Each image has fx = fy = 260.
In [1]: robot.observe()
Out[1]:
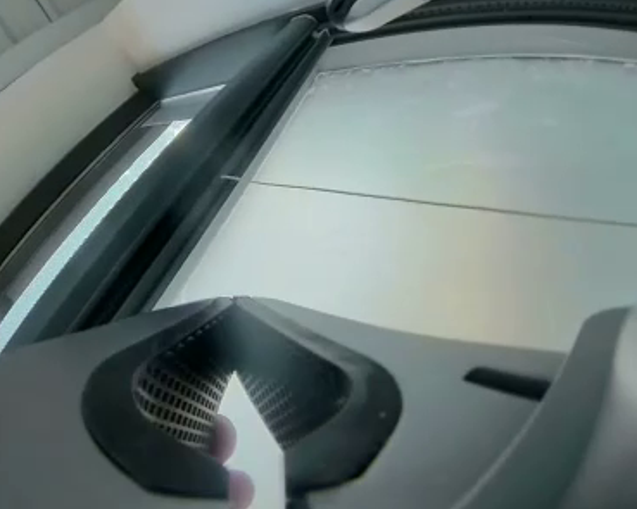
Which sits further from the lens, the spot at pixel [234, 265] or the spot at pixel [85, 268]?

The spot at pixel [234, 265]

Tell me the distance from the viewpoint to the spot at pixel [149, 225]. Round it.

Approx. 18 centimeters

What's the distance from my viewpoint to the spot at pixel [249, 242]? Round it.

Approx. 27 centimeters

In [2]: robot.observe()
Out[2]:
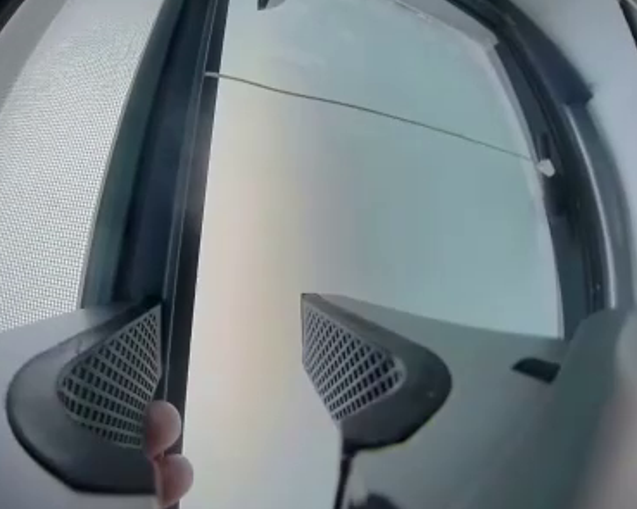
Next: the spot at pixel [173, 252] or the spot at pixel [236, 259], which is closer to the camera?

The spot at pixel [173, 252]

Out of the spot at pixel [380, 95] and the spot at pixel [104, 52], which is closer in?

The spot at pixel [104, 52]

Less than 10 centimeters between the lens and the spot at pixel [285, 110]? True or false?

False

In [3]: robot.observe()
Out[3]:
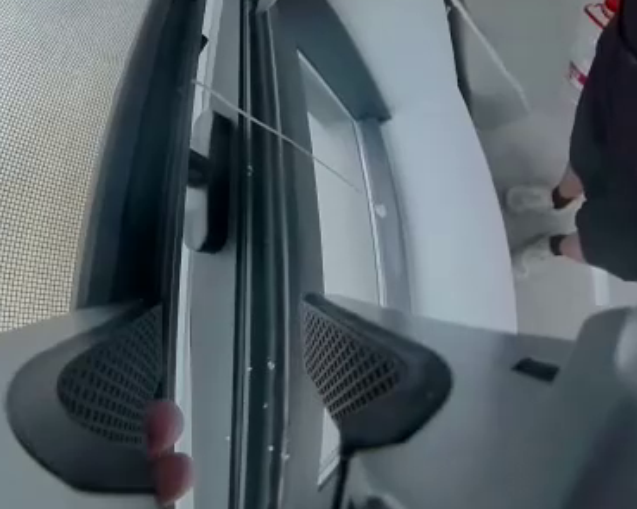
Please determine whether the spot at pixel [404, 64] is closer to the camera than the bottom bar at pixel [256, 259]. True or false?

False

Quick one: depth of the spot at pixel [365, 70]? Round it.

Approx. 64 centimeters

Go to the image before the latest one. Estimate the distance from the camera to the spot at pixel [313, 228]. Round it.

Approx. 21 centimeters

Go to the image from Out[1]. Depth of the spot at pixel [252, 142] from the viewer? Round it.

Approx. 24 centimeters

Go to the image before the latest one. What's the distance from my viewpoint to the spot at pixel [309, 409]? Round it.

Approx. 19 centimeters

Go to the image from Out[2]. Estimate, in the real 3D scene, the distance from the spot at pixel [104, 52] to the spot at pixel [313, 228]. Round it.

Approx. 24 centimeters

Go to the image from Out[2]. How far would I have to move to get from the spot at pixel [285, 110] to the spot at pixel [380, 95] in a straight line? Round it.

Approx. 13 centimeters

